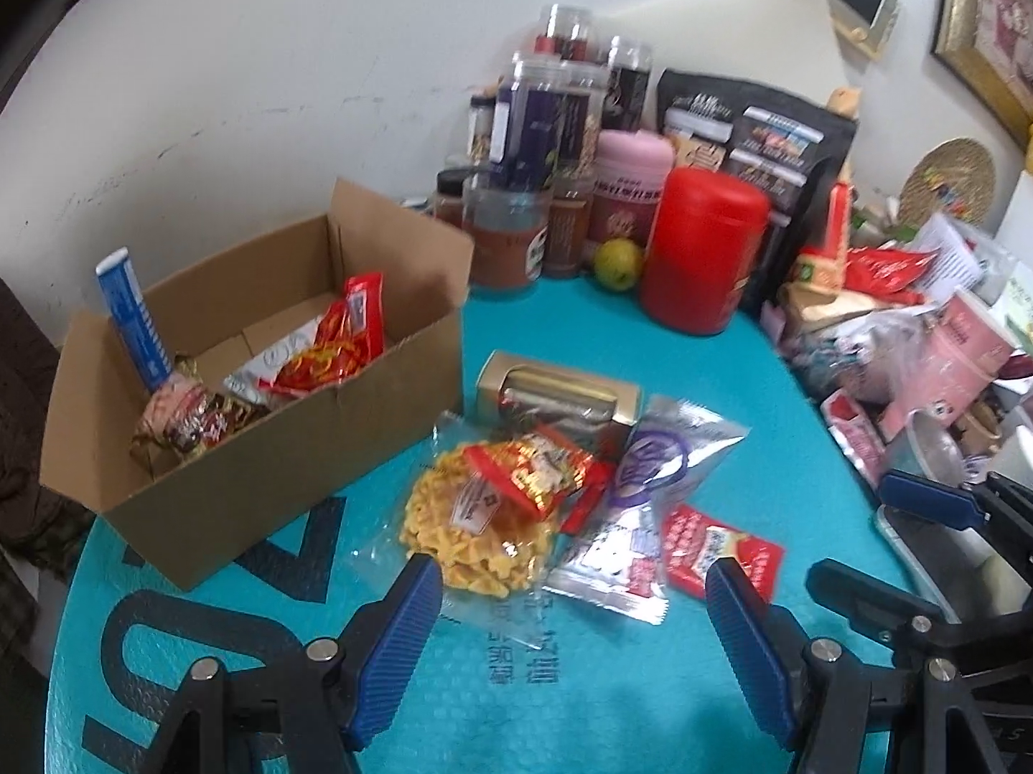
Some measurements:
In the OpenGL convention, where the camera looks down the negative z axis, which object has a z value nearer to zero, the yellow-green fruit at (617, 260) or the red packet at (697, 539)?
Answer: the red packet
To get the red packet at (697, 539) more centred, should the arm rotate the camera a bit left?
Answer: no
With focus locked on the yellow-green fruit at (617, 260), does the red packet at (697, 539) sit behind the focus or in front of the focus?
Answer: in front of the focus
